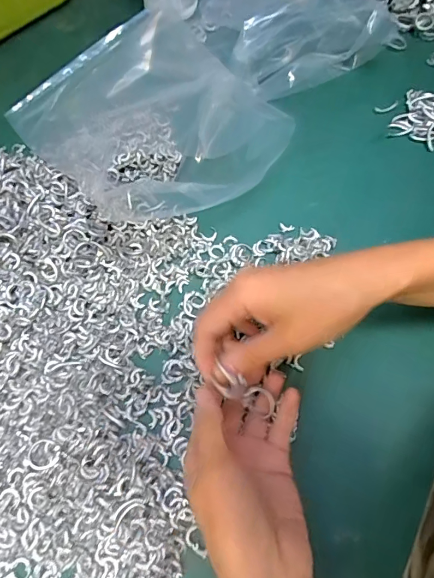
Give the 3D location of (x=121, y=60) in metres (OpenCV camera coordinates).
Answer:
(-0.105, -0.252, 0.451)

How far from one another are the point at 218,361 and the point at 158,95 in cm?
30.6

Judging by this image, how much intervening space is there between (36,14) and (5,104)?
0.519 feet

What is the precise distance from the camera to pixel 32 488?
0.29 metres

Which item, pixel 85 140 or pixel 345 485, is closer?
pixel 345 485

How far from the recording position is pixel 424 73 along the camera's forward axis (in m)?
0.46

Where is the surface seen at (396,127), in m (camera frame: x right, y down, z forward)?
(0.187, -0.169, 0.432)

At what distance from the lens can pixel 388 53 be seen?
1.549ft

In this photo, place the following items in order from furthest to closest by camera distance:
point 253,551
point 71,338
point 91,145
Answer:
point 91,145 > point 71,338 > point 253,551

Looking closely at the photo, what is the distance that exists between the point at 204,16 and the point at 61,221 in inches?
13.07

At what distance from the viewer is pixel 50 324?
0.34m

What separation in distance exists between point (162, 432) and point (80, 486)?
0.221 ft

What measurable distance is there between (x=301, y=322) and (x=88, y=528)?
0.684 ft

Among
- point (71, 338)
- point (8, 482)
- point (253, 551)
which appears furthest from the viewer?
point (71, 338)

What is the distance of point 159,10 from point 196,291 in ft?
1.06

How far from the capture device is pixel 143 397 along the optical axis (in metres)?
0.32

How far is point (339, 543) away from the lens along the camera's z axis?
0.29 m

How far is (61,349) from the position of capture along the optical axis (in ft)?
1.08

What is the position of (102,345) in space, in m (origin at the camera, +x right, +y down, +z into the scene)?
(-0.095, 0.047, 0.341)

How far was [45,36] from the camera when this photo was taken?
49.7 cm

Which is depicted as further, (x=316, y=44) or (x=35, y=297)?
(x=316, y=44)

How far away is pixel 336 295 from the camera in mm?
233
